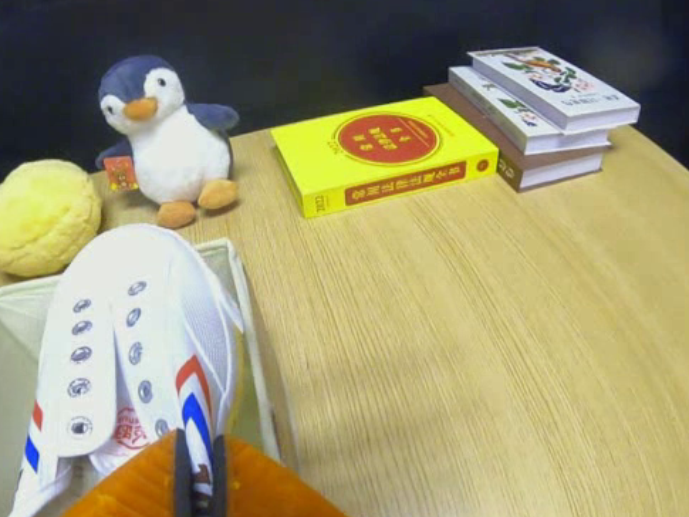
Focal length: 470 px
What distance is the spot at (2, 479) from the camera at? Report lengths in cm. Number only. 20.9
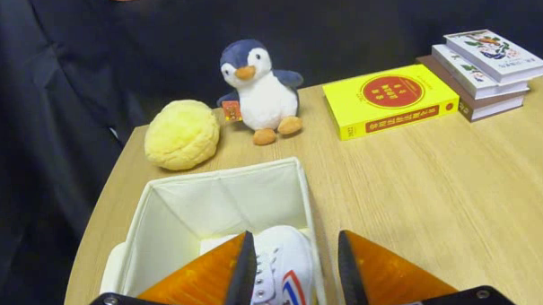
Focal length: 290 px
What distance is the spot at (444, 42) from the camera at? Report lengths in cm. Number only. 71.8
